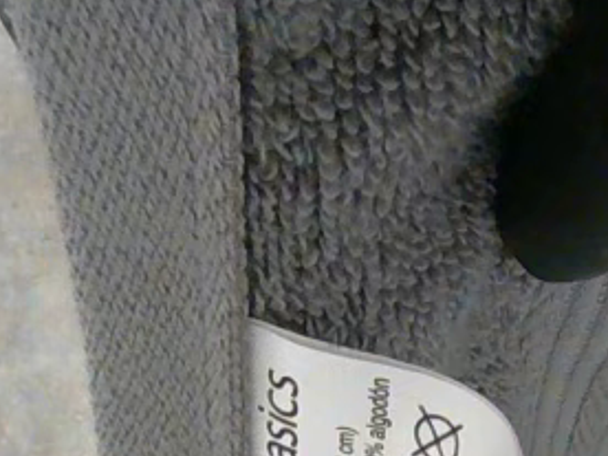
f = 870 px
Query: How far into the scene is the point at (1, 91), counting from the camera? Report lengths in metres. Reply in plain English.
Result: The point at (1, 91) is at a depth of 0.600 metres.
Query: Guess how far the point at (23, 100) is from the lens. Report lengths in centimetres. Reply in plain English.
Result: The range from the camera to the point at (23, 100) is 60.3 centimetres.
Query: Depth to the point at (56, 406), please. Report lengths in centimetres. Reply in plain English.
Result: Measured from the camera, the point at (56, 406) is 60.6 centimetres away.
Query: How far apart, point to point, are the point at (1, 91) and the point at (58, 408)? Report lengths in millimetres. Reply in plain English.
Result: The 3D distance between the point at (1, 91) and the point at (58, 408) comes to 212 millimetres.
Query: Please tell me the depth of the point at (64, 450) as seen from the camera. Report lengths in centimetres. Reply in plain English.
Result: The camera is separated from the point at (64, 450) by 60.6 centimetres.
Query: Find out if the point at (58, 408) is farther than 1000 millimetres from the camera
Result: no
